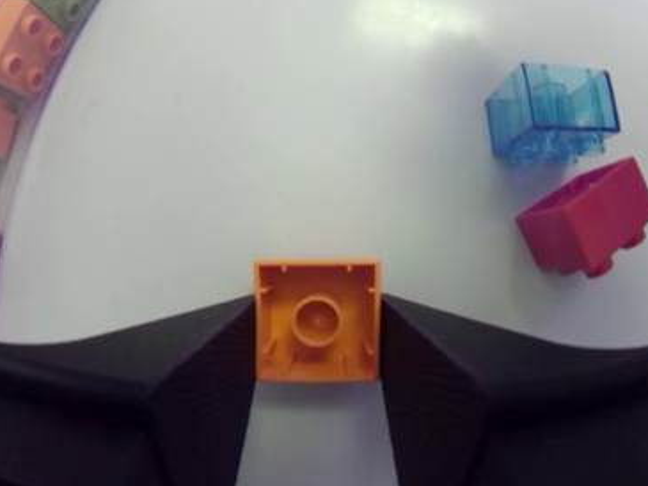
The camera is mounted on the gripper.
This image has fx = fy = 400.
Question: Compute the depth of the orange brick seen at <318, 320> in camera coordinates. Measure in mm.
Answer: approximately 100 millimeters

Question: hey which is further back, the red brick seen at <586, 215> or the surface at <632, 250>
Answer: the surface at <632, 250>

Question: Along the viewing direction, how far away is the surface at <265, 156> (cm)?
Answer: approximately 12.4 centimeters

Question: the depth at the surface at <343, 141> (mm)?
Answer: approximately 123 millimeters

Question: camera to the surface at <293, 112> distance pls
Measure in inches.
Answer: approximately 4.9 inches

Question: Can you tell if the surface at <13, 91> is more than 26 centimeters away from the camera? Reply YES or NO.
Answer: NO

